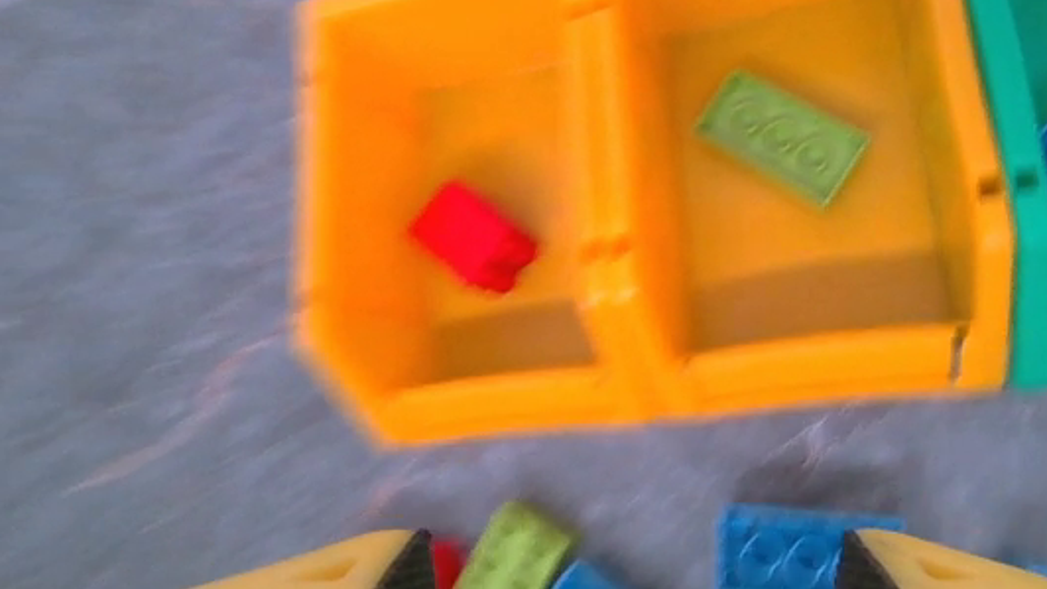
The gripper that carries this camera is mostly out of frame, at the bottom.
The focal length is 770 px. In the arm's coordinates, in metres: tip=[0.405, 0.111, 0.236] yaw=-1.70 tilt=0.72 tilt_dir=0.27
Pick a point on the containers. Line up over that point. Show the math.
Containers: at (601, 144)
Going straight down, the gripper lands at: (815, 475)
Error right in the image: about -0.058 m
Error up in the image: about 0.111 m
Image right, in the arm's axes = (cos(yaw), sin(yaw)) = (cos(-1.70), sin(-1.70)) = (-0.129, -0.992)
Image up, in the arm's axes = (-sin(yaw), cos(yaw)) = (0.992, -0.129)
Move = error right * image right + error up * image up = -0.058 * (-0.129, -0.992) + 0.111 * (0.992, -0.129) = (0.118, 0.043) m
Target = tip + move = (0.405, 0.111) + (0.118, 0.043) = (0.523, 0.154) m
Length of the move = sqrt(0.118^2 + 0.043^2) = 0.126 m
Lined up before moving (within 0.02 m)? 0.126 >= 0.02, so no
